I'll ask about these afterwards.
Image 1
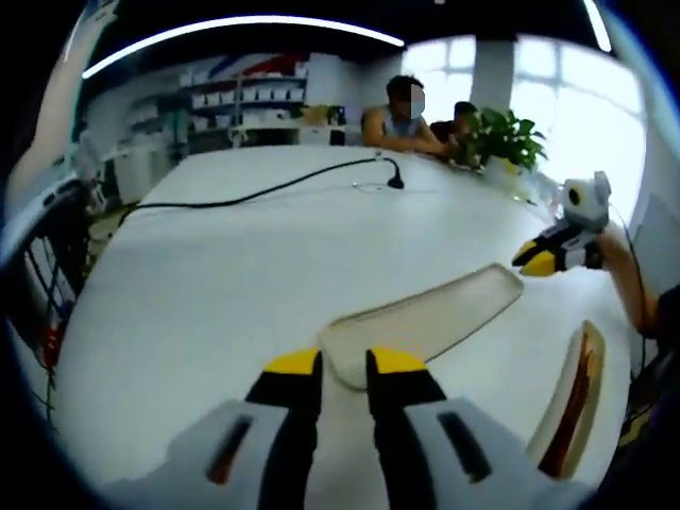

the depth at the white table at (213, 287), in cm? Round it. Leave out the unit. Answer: 16
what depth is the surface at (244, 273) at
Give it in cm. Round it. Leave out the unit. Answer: 19
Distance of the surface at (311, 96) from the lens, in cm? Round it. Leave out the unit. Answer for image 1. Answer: 387
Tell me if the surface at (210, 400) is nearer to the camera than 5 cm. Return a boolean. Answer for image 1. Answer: false
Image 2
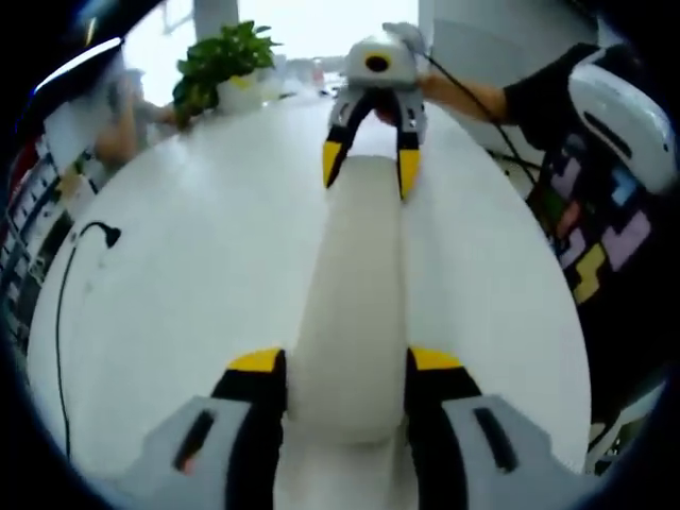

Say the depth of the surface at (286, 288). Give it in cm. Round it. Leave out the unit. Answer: 16
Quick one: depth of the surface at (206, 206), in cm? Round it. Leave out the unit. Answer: 23
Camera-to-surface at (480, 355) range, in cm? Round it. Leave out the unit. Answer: 12
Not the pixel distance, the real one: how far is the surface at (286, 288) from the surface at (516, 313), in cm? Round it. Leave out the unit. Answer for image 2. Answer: 18
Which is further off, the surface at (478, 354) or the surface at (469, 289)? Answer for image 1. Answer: surface at (469, 289)
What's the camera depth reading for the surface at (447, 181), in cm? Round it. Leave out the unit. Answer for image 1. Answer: 62
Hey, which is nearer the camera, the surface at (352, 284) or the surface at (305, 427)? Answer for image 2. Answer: surface at (305, 427)
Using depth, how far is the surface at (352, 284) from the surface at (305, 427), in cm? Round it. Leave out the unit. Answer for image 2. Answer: 8
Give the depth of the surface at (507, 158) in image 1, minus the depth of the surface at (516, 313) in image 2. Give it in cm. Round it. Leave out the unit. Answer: 56
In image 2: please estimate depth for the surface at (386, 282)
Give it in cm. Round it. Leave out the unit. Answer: 12
